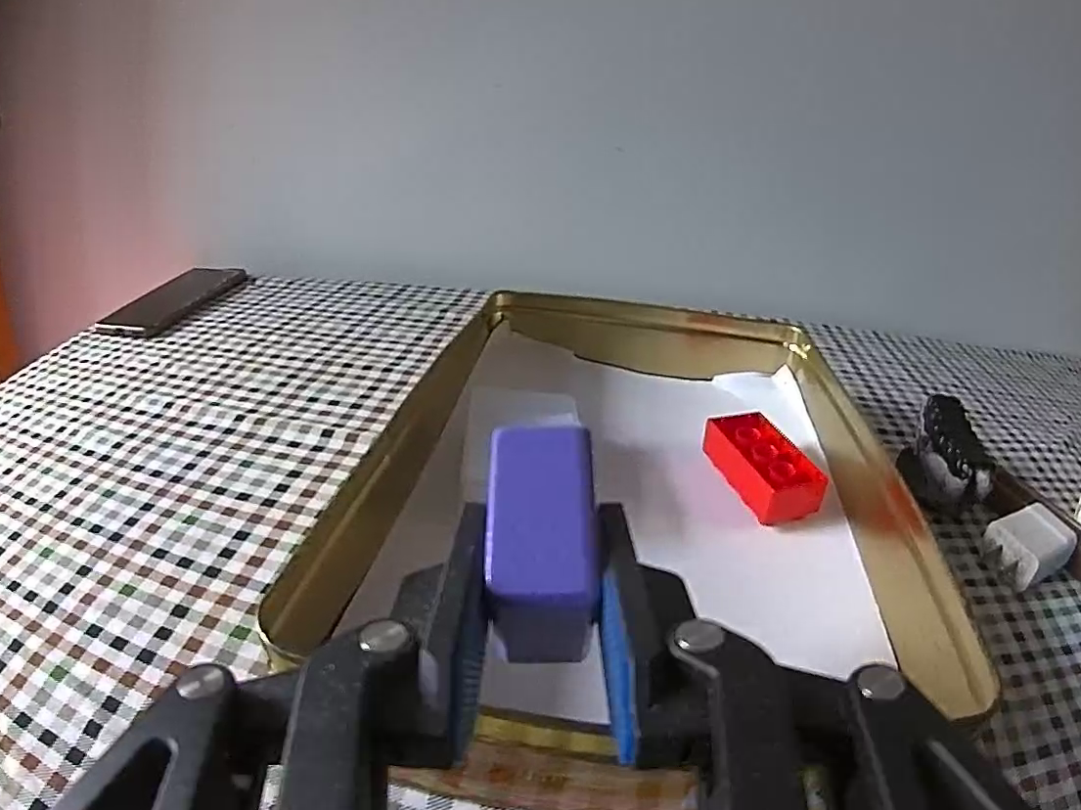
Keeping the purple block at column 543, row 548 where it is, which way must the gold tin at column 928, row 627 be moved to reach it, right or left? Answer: left
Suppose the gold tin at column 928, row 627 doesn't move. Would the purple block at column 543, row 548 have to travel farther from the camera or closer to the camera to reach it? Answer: farther
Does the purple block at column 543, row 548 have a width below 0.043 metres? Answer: yes
